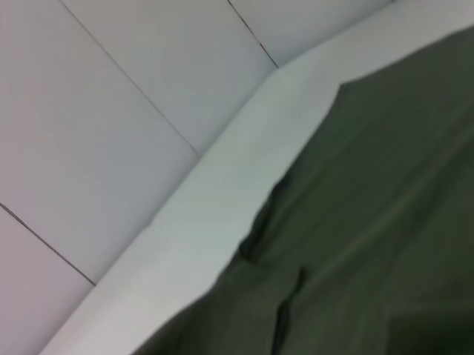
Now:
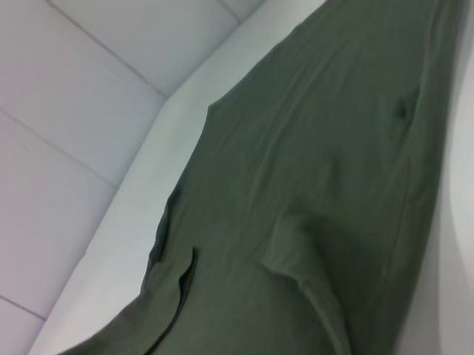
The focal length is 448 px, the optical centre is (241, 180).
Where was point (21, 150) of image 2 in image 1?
[111, 93]
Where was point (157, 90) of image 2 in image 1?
[269, 55]
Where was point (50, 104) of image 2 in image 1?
[153, 47]
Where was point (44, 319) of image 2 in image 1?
[94, 283]
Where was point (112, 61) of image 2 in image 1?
[229, 11]
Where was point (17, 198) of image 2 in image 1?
[96, 146]
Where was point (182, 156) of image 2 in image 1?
[286, 154]
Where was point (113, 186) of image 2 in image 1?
[197, 153]
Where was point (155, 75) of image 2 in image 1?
[272, 38]
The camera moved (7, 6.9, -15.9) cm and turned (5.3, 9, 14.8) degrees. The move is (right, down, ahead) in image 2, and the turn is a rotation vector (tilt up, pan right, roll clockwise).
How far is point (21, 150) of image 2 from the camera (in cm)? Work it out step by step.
In image 1: (111, 93)
Lens distortion: small
Corrected for the turn = (111, 93) rotated by (-5.3, -9, -14.8) degrees = (19, 178)
Disparity in y = 178 - 150 = 28 px
Pixels from centre = 178 - 180 = -2 px
Depth = (focal length * move down - pixels from centre * move ahead) / disparity = (448 * 6.9 - (-2) * (-15.9)) / 28 = (3091.2 - 31.8) / 28 = 3059.4 / 28 = 109.3 cm
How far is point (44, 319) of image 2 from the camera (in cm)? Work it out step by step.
In image 1: (94, 283)
Lens distortion: small
Corrected for the turn = (94, 283) rotated by (-5.3, -9, -14.8) degrees = (47, 383)
Disparity in y = 383 - 319 = 64 px
Pixels from centre = 383 - 180 = 203 px
Depth = (focal length * move down - pixels from centre * move ahead) / disparity = (448 * 6.9 - 203 * (-15.9)) / 64 = (3091.2 - (-3227.7)) / 64 = 6318.9 / 64 = 98.7 cm
